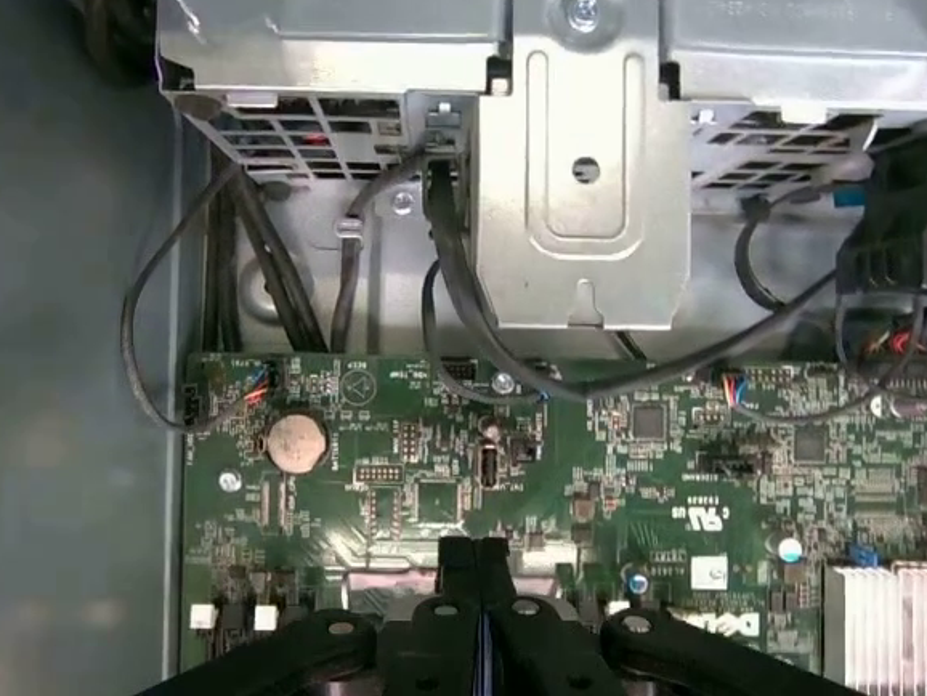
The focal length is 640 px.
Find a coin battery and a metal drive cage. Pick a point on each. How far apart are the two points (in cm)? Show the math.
Coin battery: pixel (297, 440), depth ≈ 21.5 cm
Metal drive cage: pixel (576, 169), depth ≈ 14.4 cm
Difference in the image plane ≈ 10.8 cm
Depth difference = 21.5 - 14.4 = 7.1 cm
Straight-line distance = √(difference in the image plane² + depth difference²) = √(10.8² + 7.1²) = 12.9 cm
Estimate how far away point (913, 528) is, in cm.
22.4
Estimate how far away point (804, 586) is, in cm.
22.2
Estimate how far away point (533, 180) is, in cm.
14.2
